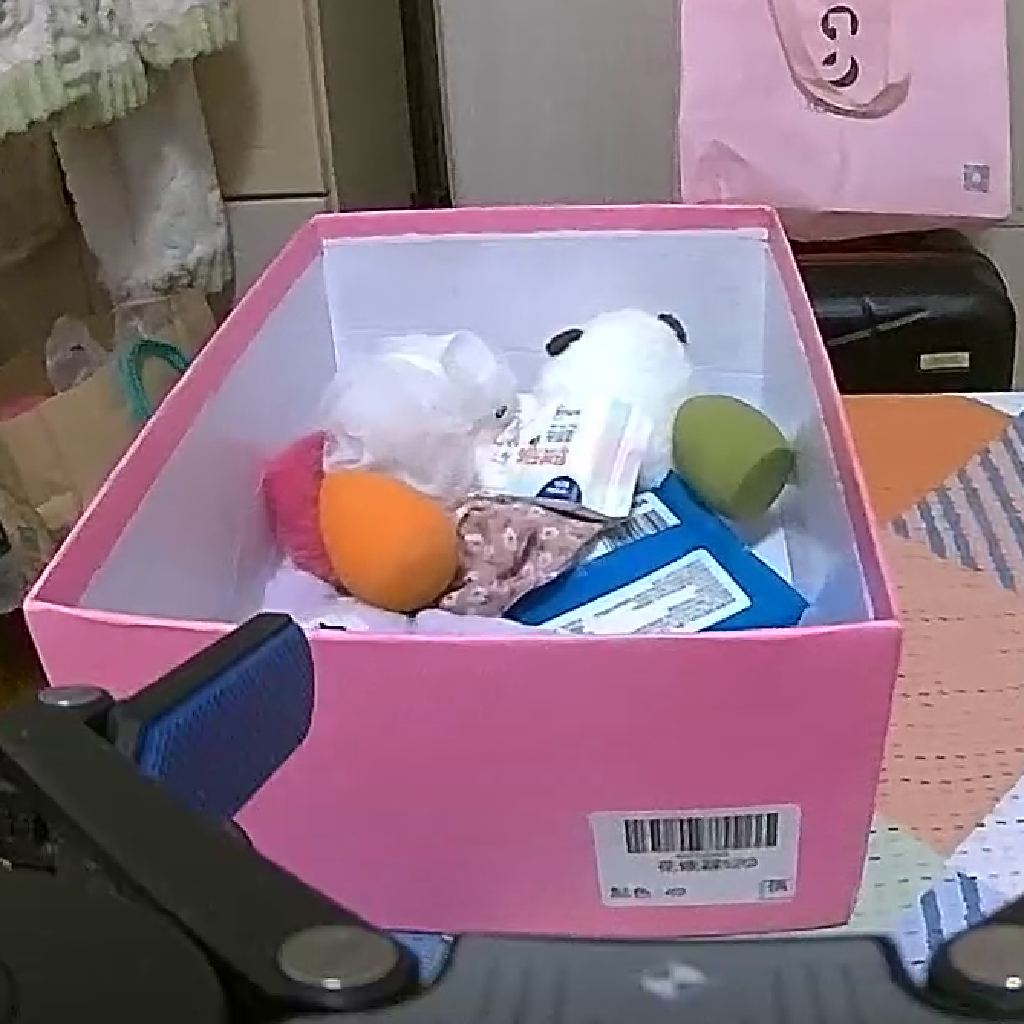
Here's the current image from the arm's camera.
Taking the green sponge near [732, 453] as reference, the pink box near [443, 792] appears on the left side in the photo.
the depth move for the green sponge near [732, 453] to reach the pink box near [443, 792], relative to the camera, is closer
Taking the green sponge near [732, 453] as reference, the orange sponge near [392, 544] appears on the left side in the photo.
